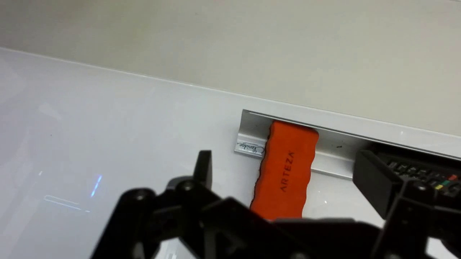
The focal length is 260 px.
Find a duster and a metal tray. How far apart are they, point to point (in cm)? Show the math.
Duster: pixel (286, 170), depth ≈ 29.5 cm
Metal tray: pixel (331, 164), depth ≈ 34.8 cm
Gap across the image ≈ 7.0 cm
Depth gap = 34.8 − 29.5 = 5.3 cm
Straight-line distance = √(gap across the image² + depth gap²) = √(7.0² + 5.3²) = 8.8 cm
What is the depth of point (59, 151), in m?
0.349
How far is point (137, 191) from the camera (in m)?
0.107
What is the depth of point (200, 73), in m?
0.423
